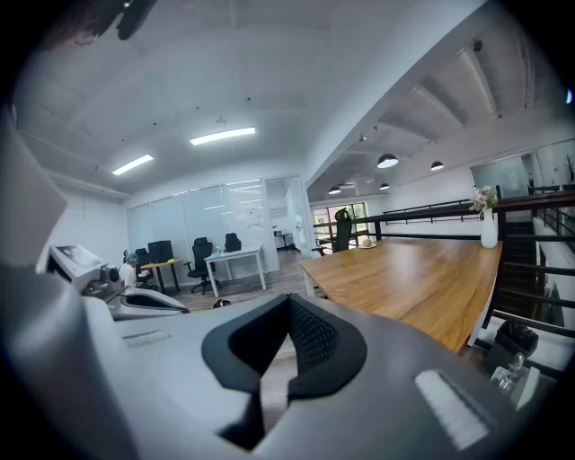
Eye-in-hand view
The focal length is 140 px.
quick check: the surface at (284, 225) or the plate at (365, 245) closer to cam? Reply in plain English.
Looking at the surface at (284, 225) and the plate at (365, 245), what sits nearer the lens is the plate at (365, 245).
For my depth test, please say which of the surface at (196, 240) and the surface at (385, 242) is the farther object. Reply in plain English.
Measured from the camera, the farther of the surface at (196, 240) and the surface at (385, 242) is the surface at (196, 240).
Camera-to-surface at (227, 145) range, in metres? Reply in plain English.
From where the picture was taken, the surface at (227, 145) is about 3.06m away.
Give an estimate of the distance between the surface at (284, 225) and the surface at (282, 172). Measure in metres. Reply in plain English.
The Euclidean distance from the surface at (284, 225) to the surface at (282, 172) measures 2.91m.
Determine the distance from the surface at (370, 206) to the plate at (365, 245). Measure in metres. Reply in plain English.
The distance from the surface at (370, 206) to the plate at (365, 245) is 6.66m.
